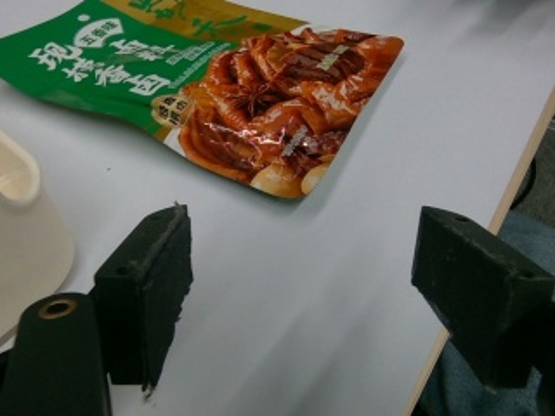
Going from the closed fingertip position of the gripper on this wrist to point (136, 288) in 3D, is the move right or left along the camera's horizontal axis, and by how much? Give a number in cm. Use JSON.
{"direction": "left", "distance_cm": 3.3}

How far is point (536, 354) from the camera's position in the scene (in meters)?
0.071

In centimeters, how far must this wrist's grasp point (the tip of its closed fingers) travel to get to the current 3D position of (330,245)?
6.1

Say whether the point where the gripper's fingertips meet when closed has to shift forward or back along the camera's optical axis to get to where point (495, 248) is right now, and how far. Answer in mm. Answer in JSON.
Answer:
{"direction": "back", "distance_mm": 36}

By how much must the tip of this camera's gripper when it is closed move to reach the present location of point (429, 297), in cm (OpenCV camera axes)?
(3.1, 1.5, -1.9)

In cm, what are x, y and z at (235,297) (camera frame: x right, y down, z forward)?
(-1.8, 3.7, 15.6)

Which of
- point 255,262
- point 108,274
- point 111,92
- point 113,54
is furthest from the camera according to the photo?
point 113,54

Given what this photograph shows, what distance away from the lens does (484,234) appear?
0.272 feet

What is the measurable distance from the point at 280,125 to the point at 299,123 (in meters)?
0.011

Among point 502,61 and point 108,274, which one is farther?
point 502,61

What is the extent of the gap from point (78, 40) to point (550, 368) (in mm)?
304

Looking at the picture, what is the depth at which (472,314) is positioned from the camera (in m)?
0.079

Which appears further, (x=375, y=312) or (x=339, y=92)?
(x=339, y=92)

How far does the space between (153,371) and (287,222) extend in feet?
0.368

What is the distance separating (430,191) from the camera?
0.189 meters

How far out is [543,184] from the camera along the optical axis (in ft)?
3.625

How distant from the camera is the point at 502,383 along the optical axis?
0.074m

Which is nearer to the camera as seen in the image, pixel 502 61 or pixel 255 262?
pixel 255 262

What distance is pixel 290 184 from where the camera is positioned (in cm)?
18.1

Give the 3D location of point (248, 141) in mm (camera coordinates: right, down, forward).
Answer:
(-15, -35, 195)

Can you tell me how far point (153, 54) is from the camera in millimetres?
249

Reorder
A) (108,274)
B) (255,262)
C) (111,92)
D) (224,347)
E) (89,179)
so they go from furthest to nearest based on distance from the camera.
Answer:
(111,92)
(89,179)
(255,262)
(224,347)
(108,274)

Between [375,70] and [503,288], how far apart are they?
0.200 m

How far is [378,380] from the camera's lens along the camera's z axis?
13.7cm

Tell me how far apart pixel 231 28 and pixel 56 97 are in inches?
5.14

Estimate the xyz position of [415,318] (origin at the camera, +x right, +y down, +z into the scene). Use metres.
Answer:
(0.055, 0.044, 0.151)

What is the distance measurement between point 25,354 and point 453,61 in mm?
284
